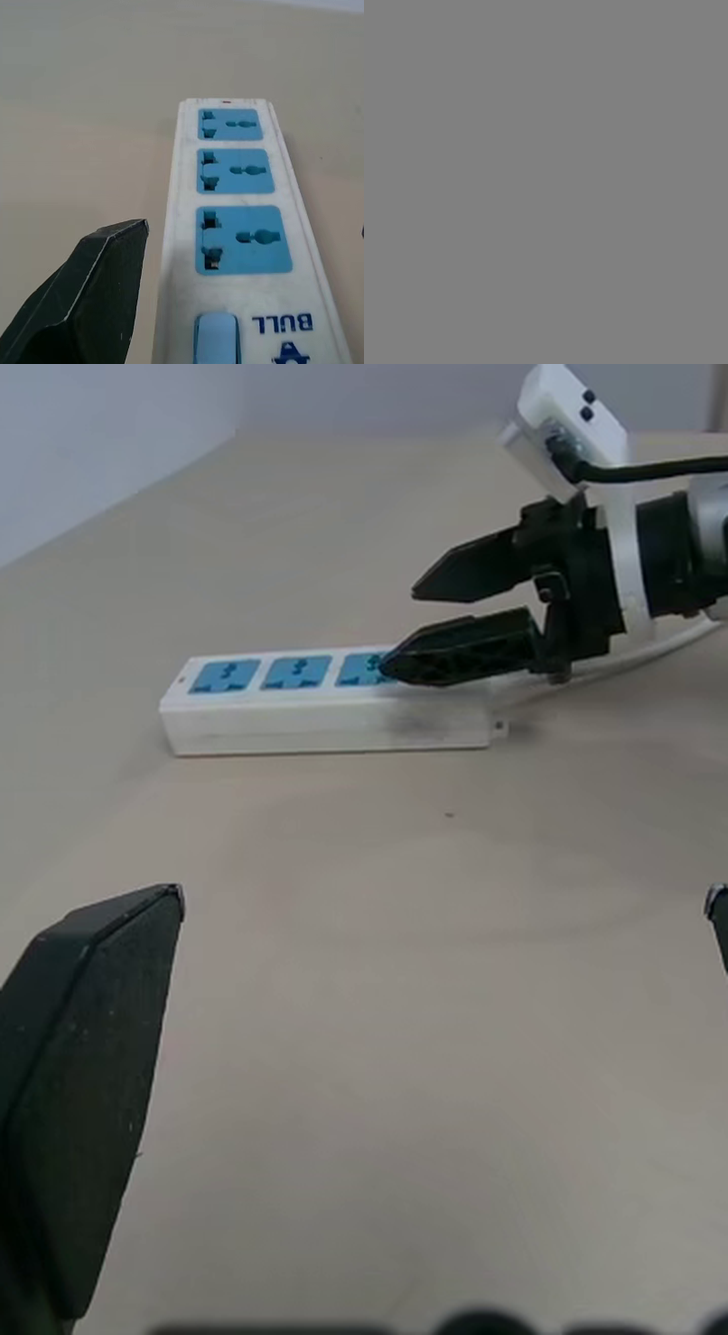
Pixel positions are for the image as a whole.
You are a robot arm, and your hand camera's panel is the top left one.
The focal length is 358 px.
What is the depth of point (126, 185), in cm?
18.8
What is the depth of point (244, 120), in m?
0.187
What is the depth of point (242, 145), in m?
0.171
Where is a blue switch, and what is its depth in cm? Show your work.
Position in the image: (218, 342)
Edge pixels: (193, 345), (239, 345)
Size in pixels = 239 - 193 = 46 px
True size ≈ 1.3 cm
Distance = focal length · true size / size in pixels = 358 · 1.3 / 46 = 10.1 cm
